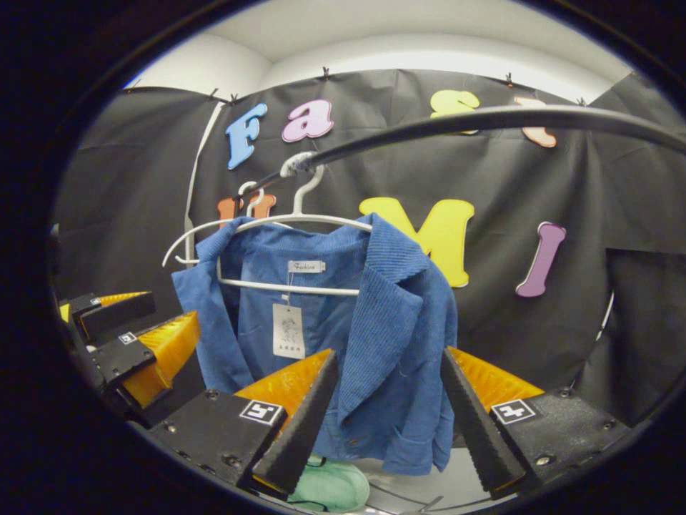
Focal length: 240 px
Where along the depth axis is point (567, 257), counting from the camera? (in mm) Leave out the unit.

513

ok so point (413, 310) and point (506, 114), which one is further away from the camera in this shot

point (413, 310)

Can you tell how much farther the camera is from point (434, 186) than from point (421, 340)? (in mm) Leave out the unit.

424

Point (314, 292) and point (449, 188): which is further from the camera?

point (449, 188)

